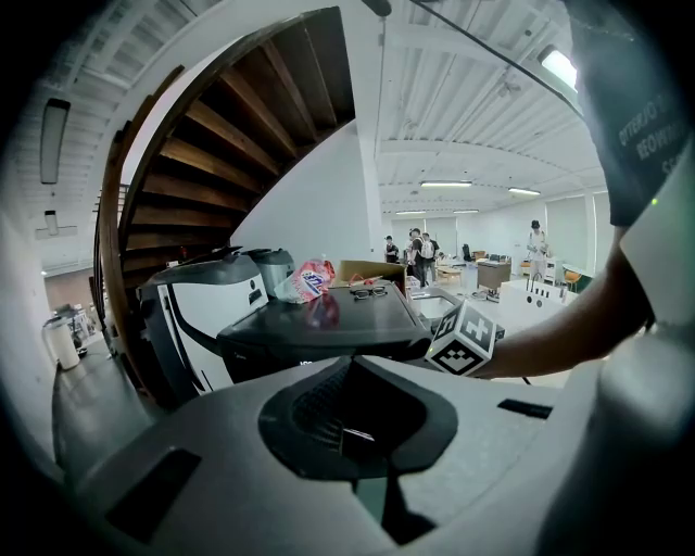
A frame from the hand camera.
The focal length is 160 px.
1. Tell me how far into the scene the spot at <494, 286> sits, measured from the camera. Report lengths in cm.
about 333.5 cm
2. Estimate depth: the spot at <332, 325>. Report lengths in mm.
about 456 mm
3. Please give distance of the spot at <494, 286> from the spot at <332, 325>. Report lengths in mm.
about 4673 mm
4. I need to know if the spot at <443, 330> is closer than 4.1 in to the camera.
no
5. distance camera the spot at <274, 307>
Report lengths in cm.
about 63.4 cm
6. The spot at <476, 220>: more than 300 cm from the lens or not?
yes
